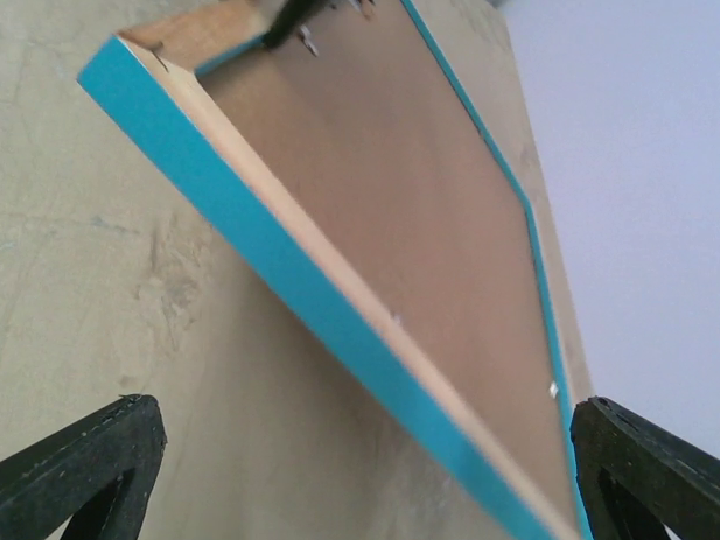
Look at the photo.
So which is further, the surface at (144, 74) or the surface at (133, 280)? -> The surface at (133, 280)
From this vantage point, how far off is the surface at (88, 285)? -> 241 mm
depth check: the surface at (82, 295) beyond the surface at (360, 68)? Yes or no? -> No
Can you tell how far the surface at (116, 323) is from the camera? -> 243 mm
